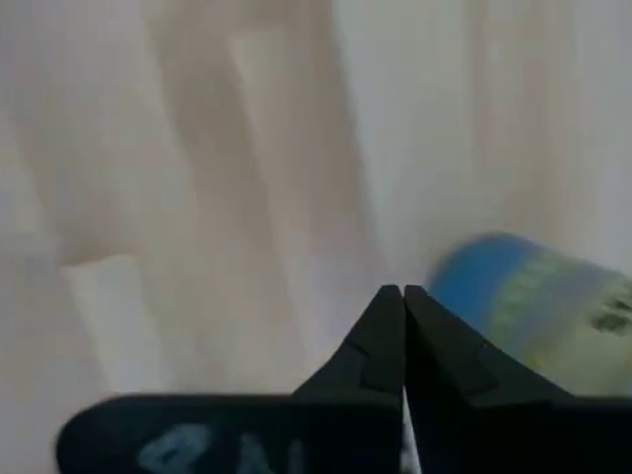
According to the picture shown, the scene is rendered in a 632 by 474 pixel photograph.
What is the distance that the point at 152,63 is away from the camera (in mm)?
280

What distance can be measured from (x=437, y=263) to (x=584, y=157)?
0.080m

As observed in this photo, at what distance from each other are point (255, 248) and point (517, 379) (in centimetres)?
26.3

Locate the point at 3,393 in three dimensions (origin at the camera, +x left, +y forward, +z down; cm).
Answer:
(21.0, 30.7, 10.6)

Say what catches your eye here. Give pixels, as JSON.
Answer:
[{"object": "blue label", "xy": [592, 317]}]

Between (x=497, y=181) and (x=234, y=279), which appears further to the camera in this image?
(x=234, y=279)

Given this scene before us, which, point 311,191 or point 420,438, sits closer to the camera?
point 420,438

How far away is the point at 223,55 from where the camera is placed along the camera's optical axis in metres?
0.285

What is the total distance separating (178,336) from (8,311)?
107 millimetres

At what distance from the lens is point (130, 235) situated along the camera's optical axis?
29.9 centimetres

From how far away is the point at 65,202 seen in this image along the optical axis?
0.948 ft

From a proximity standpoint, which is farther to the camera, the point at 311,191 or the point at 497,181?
the point at 311,191

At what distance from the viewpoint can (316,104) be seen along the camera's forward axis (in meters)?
0.300

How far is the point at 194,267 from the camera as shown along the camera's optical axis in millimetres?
309

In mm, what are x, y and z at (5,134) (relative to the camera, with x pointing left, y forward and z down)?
(188, 277, -62)

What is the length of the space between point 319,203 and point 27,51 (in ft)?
0.655

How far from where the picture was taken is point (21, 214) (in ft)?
0.941

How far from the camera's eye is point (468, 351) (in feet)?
0.225
